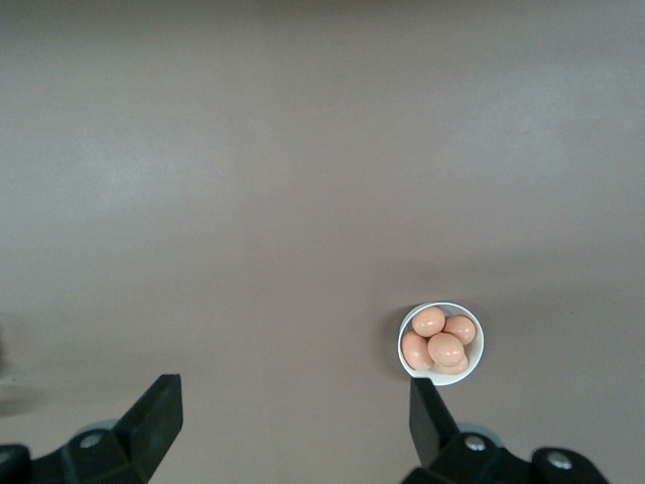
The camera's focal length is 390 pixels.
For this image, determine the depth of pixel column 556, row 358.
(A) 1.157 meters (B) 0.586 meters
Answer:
(B)
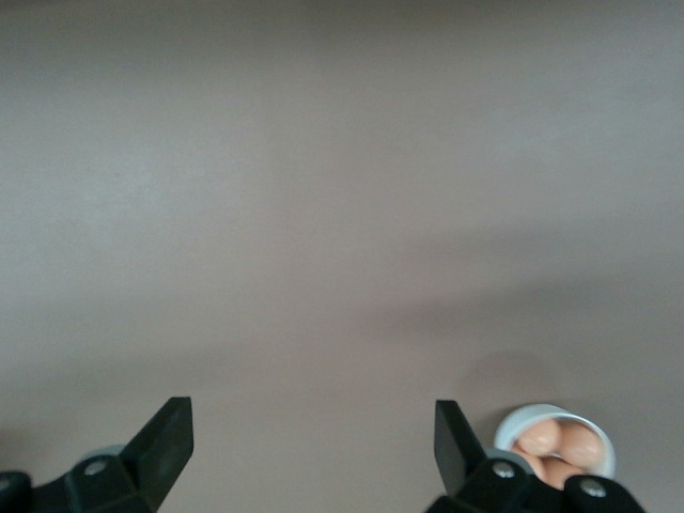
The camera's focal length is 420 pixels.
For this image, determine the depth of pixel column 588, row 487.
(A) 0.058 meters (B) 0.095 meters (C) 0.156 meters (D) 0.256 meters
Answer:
(B)
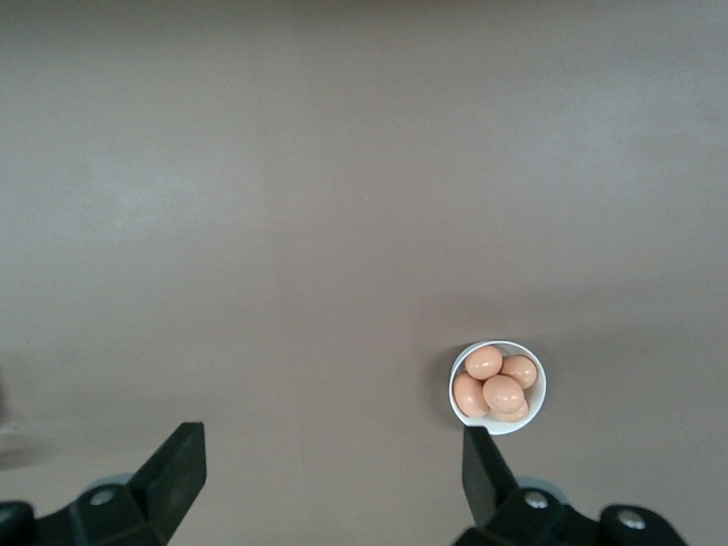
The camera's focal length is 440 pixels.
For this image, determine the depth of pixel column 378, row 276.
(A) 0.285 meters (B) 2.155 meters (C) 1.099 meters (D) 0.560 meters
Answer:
(D)
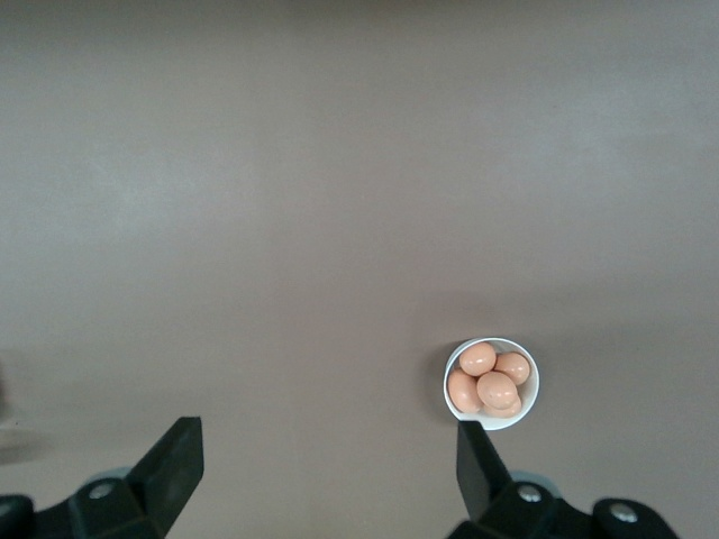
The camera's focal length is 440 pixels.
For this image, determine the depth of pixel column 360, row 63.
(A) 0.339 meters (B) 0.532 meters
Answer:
(B)
